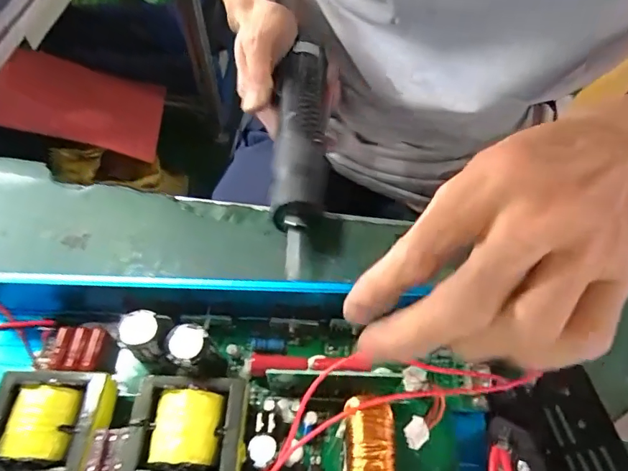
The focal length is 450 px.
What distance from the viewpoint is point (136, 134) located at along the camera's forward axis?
115.1 cm

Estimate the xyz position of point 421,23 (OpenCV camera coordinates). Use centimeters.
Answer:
(8.1, -16.0, 34.0)

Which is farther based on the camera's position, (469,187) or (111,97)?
(111,97)

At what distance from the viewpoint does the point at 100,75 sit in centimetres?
107.7

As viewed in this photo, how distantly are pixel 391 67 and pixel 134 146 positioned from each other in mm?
930

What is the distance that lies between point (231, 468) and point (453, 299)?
0.11 metres

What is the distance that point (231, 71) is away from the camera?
1.27 m

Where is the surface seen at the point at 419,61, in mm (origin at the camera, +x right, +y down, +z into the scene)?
(83, -137, 354)

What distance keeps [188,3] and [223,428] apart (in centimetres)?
93.1

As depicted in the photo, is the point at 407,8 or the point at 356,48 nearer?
the point at 407,8

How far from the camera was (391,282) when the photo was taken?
180 mm

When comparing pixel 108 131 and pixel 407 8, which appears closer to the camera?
pixel 407 8

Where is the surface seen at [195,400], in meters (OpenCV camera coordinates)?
(-0.049, 0.069, 0.187)

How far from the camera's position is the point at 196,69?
1.08 meters

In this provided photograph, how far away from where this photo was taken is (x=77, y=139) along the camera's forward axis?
40.14 inches

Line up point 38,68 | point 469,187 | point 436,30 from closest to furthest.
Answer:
point 469,187 < point 436,30 < point 38,68

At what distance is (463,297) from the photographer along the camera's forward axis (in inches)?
5.78

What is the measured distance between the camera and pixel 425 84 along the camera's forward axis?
14.23 inches

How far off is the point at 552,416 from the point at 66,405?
0.719 ft

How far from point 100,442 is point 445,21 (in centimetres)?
33.7

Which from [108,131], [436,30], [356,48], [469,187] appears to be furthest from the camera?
[108,131]

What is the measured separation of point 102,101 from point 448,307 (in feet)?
3.72

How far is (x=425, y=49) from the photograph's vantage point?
1.140 feet
